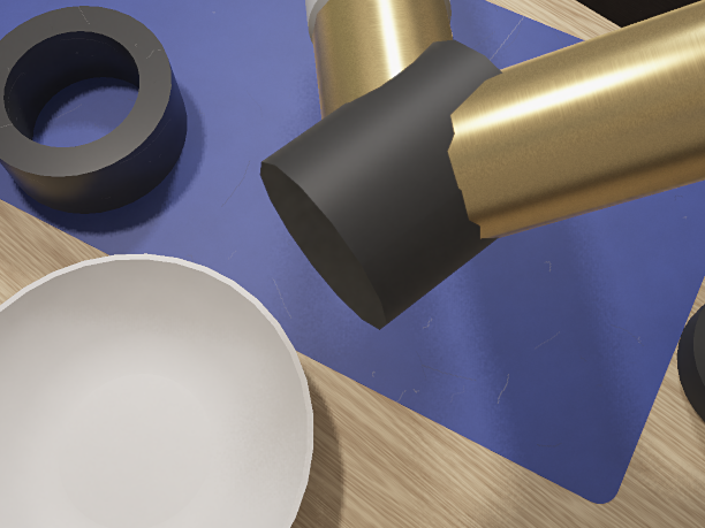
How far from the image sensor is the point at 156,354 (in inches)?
19.43

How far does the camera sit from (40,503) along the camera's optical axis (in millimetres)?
466

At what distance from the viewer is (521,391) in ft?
1.60

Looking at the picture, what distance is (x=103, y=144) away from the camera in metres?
0.49

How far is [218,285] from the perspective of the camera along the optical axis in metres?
0.47

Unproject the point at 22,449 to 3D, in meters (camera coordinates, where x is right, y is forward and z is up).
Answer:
(-0.170, 0.473, -0.096)

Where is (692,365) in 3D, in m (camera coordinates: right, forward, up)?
(0.172, 0.463, -0.051)

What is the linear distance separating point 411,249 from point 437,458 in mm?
235

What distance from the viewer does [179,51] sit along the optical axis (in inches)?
22.43

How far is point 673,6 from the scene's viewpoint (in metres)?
0.87

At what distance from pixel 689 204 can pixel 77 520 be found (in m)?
0.38

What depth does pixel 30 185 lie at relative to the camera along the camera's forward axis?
507 millimetres

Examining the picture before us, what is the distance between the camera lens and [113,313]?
0.49m

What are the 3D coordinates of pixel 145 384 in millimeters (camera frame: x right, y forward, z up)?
(-110, 488, -64)
